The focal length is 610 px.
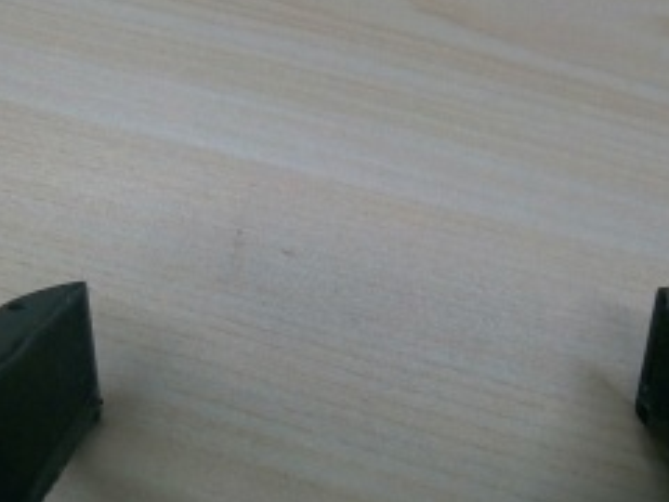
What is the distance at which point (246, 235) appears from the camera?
0.117m

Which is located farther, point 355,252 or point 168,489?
point 355,252

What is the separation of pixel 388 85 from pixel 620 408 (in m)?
0.081

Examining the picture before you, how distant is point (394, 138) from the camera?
0.130 m

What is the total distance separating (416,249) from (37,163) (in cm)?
7.8

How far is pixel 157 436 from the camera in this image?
0.323 feet

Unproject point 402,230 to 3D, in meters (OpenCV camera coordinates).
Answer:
(0.013, -0.004, 0.119)

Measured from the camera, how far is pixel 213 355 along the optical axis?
0.106 m

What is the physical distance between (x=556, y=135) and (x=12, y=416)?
0.382 feet

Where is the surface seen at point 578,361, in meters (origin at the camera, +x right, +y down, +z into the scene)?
(0.043, 0.020, 0.109)

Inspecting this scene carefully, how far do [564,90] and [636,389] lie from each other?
0.224 ft

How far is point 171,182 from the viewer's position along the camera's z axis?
12.2cm

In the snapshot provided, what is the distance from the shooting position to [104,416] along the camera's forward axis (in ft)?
0.327

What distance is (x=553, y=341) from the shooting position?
4.36 inches

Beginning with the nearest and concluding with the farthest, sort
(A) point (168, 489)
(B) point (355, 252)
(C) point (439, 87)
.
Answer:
(A) point (168, 489) → (B) point (355, 252) → (C) point (439, 87)

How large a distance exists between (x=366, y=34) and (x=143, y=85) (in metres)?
0.052

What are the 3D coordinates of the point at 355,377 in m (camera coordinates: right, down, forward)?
(0.004, 0.022, 0.105)

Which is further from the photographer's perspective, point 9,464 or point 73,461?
point 73,461

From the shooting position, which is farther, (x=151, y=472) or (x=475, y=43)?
(x=475, y=43)

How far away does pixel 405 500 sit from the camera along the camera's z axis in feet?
0.315

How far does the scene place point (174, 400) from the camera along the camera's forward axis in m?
0.102

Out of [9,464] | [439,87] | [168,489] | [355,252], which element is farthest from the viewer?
[439,87]

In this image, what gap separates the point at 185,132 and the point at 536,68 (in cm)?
8.1
